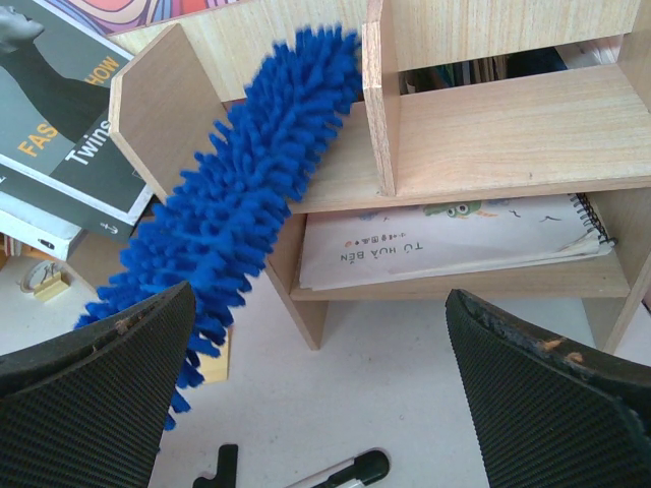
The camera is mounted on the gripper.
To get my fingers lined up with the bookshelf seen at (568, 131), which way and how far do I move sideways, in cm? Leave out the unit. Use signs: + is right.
18.1
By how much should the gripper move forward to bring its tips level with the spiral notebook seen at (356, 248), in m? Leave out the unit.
0.190
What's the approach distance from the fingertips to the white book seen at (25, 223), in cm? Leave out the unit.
13.4
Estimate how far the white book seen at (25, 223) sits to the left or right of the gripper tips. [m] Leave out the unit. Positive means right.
-0.238
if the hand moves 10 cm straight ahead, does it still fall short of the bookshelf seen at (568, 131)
yep
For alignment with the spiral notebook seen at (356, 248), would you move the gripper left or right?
right
